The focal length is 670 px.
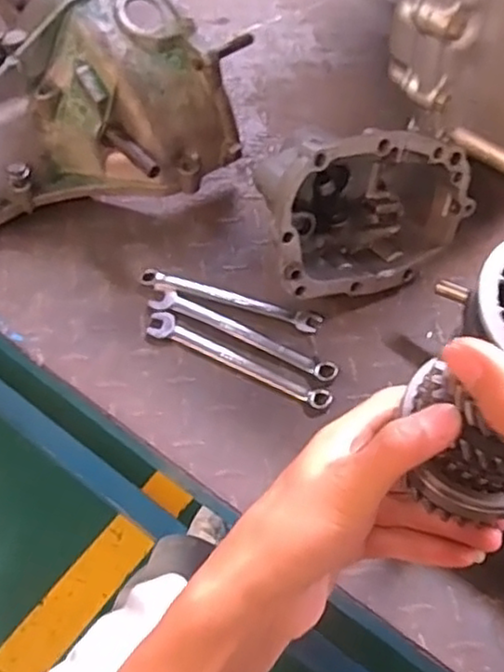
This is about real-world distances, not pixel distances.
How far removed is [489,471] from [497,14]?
36.8 centimetres

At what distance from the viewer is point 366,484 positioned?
0.277 meters

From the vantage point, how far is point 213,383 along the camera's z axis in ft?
1.737

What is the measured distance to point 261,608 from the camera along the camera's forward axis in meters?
0.290

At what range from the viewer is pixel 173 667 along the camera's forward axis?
11.44 inches

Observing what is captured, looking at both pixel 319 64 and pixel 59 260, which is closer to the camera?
pixel 59 260

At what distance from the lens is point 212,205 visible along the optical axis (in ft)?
2.095

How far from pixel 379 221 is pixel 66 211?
0.284 metres

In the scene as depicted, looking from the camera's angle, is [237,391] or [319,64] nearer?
[237,391]

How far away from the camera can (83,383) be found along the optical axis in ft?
1.744

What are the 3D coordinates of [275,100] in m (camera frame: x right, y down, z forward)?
(0.030, -0.247, 0.716)

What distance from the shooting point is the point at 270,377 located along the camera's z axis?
534 mm

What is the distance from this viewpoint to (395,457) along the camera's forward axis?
0.270 m

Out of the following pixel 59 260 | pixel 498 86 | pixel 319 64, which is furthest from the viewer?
pixel 319 64

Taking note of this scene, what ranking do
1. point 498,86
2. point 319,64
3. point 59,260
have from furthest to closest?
point 319,64, point 59,260, point 498,86

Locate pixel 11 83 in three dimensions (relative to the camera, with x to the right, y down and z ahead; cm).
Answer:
(-19.2, -20.5, 57.4)

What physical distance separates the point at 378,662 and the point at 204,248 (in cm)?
64.8

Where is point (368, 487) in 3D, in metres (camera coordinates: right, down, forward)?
(0.051, 0.064, 0.277)

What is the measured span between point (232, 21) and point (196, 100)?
0.253 meters

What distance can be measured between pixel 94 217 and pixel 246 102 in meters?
0.214

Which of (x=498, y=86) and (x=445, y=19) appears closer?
(x=445, y=19)

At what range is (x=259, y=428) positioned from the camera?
0.509 m

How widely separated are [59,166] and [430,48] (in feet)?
1.082
